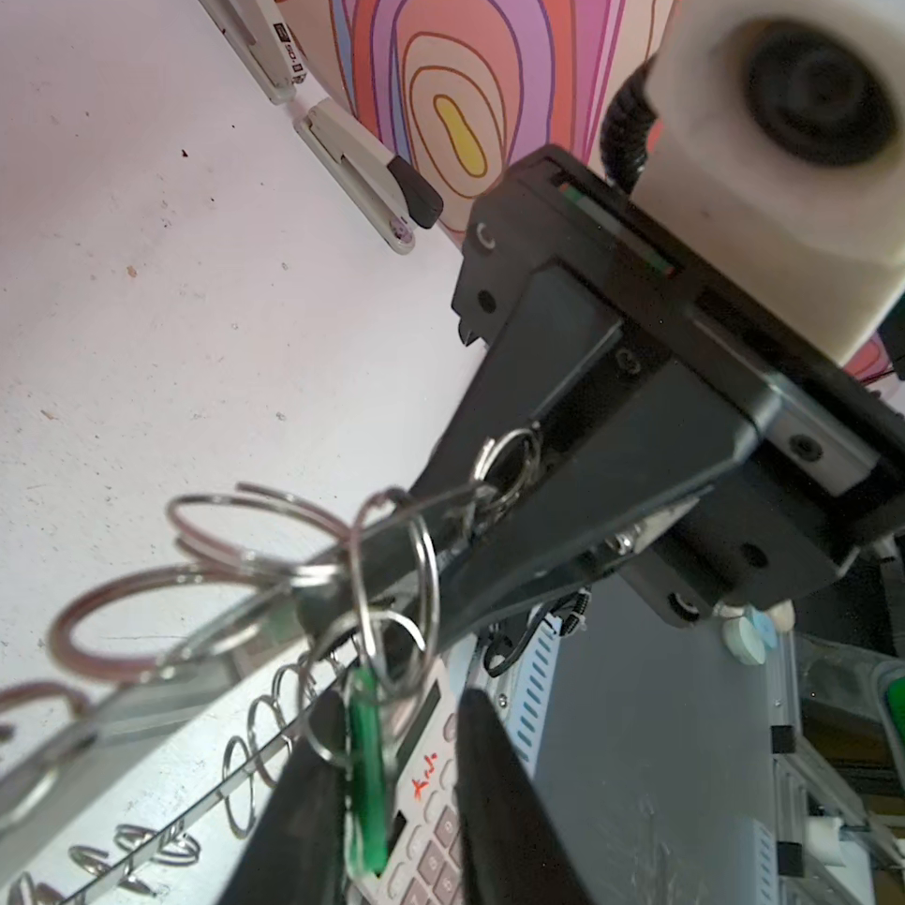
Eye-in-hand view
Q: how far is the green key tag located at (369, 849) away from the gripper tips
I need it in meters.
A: 0.015
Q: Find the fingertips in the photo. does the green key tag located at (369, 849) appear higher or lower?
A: lower
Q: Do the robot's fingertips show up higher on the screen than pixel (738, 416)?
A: no
